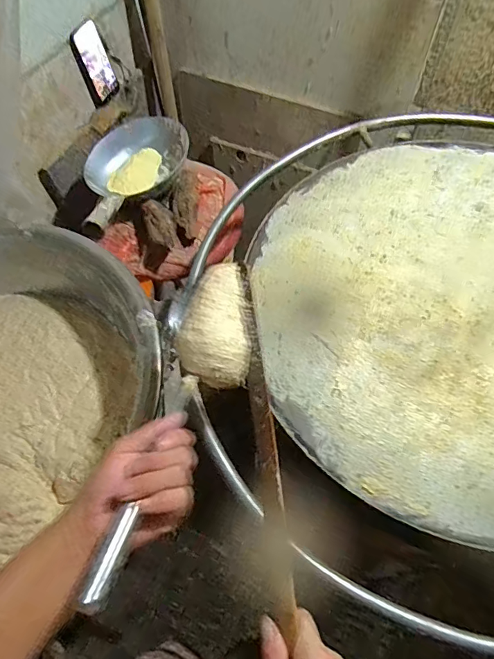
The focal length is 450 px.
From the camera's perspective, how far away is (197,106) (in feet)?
3.970

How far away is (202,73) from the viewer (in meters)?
1.155

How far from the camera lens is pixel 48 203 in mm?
1032

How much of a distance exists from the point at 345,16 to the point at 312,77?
14.6 centimetres

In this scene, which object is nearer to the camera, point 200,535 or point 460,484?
point 460,484

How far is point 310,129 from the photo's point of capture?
1.118 metres

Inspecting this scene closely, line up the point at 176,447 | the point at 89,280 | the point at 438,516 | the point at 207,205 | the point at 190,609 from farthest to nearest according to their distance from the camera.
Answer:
1. the point at 190,609
2. the point at 207,205
3. the point at 89,280
4. the point at 438,516
5. the point at 176,447

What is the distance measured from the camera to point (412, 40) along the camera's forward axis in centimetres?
87.3

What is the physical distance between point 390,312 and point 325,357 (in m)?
0.114

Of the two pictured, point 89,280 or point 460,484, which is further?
point 89,280

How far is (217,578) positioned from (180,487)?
1.046m

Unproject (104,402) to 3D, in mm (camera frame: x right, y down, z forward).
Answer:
(-242, 123, 756)

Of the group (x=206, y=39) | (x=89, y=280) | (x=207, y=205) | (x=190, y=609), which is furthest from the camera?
(x=190, y=609)

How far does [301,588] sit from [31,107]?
1.277 meters

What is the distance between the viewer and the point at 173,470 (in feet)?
1.173

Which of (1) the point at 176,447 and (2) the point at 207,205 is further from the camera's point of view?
(2) the point at 207,205

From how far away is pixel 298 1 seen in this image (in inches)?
36.55

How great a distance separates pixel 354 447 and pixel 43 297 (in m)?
0.641

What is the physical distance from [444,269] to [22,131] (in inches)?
34.27

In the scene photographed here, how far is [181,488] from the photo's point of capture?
35.6cm

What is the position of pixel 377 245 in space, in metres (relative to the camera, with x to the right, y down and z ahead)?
(0.198, -0.127, 0.678)

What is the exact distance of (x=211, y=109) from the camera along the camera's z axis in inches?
47.50

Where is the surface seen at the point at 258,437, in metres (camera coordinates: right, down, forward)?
(0.012, 0.110, 0.453)
